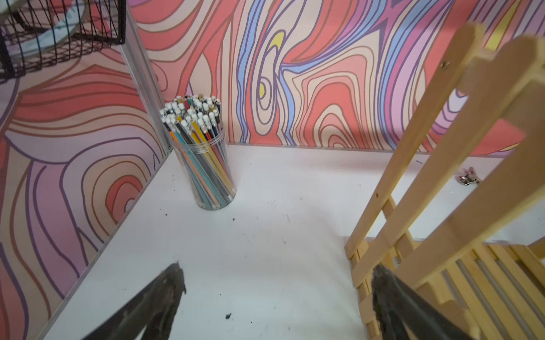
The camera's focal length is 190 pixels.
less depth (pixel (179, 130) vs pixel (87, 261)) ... pixel (179, 130)
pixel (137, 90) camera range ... 43.7 cm
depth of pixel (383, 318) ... 8.3 cm
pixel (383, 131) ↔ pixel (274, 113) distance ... 30.1 cm
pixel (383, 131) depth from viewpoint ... 51.5 cm
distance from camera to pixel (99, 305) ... 26.4 cm
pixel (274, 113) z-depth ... 49.6 cm
